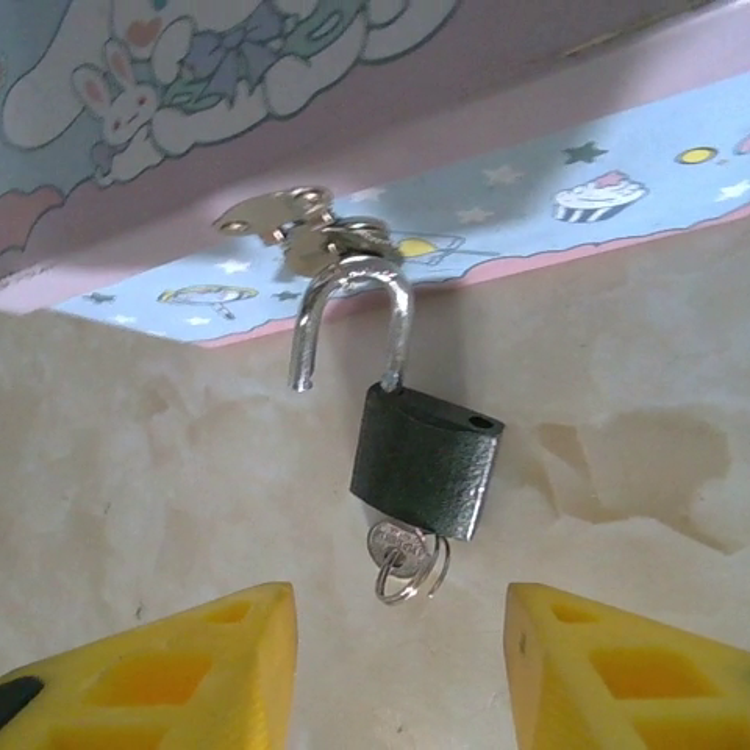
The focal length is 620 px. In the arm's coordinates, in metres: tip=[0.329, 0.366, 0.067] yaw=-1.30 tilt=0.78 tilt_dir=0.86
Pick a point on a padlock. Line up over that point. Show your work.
Padlock: at (425, 461)
Spot straight below the gripper: (517, 571)
Offset right in the image ~ -0.013 m
Offset up in the image ~ 0.025 m
Image right, in the arm's axes = (cos(yaw), sin(yaw)) = (cos(-1.30), sin(-1.30)) = (0.267, -0.964)
Image up, in the arm's axes = (-sin(yaw), cos(yaw)) = (0.964, 0.267)
Move = offset right * image right + offset up * image up = -0.013 * (0.267, -0.964) + 0.025 * (0.964, 0.267) = (0.021, 0.019) m
Goal = tip + move = (0.329, 0.366) + (0.021, 0.019) = (0.350, 0.385) m
Length of the move = sqrt(0.021**2 + 0.019**2) = 0.028 m
Lined up before moving (within 0.02 m)? 0.028 >= 0.02, so no
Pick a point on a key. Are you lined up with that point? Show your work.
Key: at (400, 550)
Spot straight below the gripper: (517, 571)
Offset right in the image ~ -0.030 m
Offset up in the image ~ 0.004 m
Image right, in the arm's axes = (cos(yaw), sin(yaw)) = (cos(-1.30), sin(-1.30)) = (0.267, -0.964)
Image up, in the arm's axes = (-sin(yaw), cos(yaw)) = (0.964, 0.267)
Move = offset right * image right + offset up * image up = -0.030 * (0.267, -0.964) + 0.004 * (0.964, 0.267) = (-0.004, 0.030) m
Goal = tip + move = (0.329, 0.366) + (-0.004, 0.030) = (0.325, 0.396) m
Length of the move = sqrt((-0.004)**2 + 0.030**2) = 0.030 m
Lined up (within 0.02 m)? 0.030 >= 0.02, so no
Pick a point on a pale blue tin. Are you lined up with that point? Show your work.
Pale blue tin: at (366, 94)
Spot straight below the gripper: (517, 571)
Offset right in the image ~ 0.006 m (measured in the arm's xy plane; from this camera angle, the point appears left of the landing spot)
Offset up in the image ~ 0.074 m
Image right, in the arm's axes = (cos(yaw), sin(yaw)) = (cos(-1.30), sin(-1.30)) = (0.267, -0.964)
Image up, in the arm's axes = (-sin(yaw), cos(yaw)) = (0.964, 0.267)
Move = offset right * image right + offset up * image up = 0.006 * (0.267, -0.964) + 0.074 * (0.964, 0.267) = (0.073, 0.014) m
Goal = tip + move = (0.329, 0.366) + (0.073, 0.014) = (0.402, 0.380) m
Length of the move = sqrt(0.073**2 + 0.014**2) = 0.074 m
Lined up (within 0.02 m)? 0.074 >= 0.02, so no
